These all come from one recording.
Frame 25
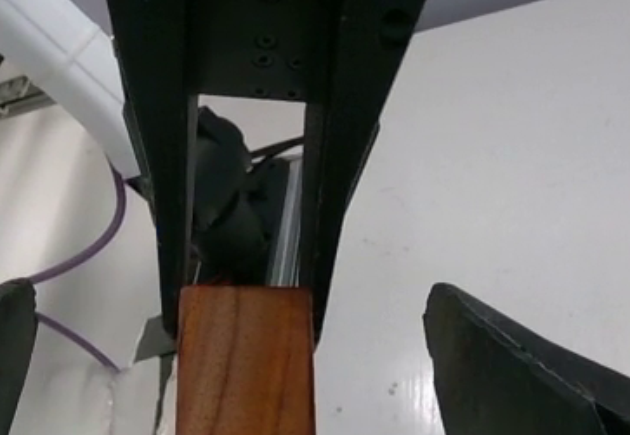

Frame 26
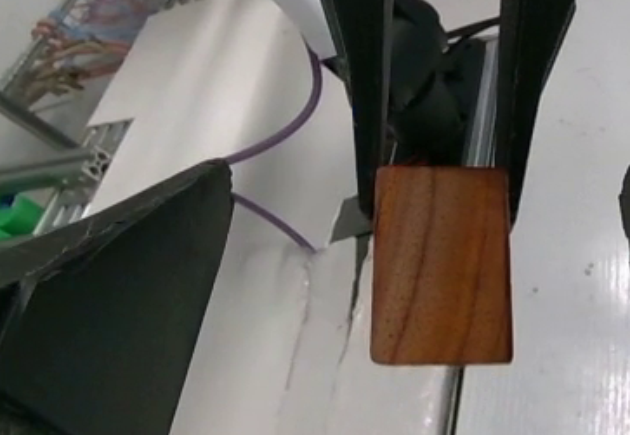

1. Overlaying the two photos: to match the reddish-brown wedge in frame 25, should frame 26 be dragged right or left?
left
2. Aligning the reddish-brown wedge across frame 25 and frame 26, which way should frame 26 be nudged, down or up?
down
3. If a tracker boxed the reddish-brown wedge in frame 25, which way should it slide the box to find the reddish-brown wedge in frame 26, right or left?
right
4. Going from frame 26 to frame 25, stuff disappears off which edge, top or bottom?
bottom
